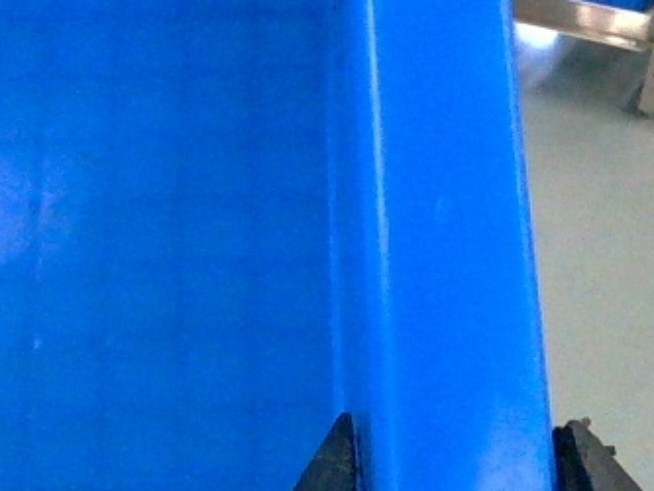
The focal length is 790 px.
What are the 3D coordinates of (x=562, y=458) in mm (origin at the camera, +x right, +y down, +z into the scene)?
(25, 23, 82)

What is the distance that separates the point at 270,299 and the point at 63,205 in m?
0.069

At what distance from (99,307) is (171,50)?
8.4 cm

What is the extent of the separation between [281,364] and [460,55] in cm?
15.5

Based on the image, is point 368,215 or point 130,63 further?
point 130,63

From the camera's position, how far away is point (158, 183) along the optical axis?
0.243 metres

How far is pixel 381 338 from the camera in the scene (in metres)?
0.077

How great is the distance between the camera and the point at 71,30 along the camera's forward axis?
0.256 meters

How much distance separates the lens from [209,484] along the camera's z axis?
0.217m

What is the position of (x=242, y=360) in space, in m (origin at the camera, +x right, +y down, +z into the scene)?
(-0.024, 0.033, 0.227)

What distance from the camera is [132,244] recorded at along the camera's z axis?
0.238m

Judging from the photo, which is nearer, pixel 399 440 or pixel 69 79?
pixel 399 440

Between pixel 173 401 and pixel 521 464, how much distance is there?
163 millimetres

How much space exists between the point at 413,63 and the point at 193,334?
160 mm

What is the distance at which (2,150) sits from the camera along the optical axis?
9.75 inches

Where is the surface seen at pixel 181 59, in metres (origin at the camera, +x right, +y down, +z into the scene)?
(-0.046, -0.059, 0.253)

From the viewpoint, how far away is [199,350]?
0.228m

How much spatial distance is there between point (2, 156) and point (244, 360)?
99mm

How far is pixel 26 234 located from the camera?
240 mm

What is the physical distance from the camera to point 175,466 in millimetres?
219
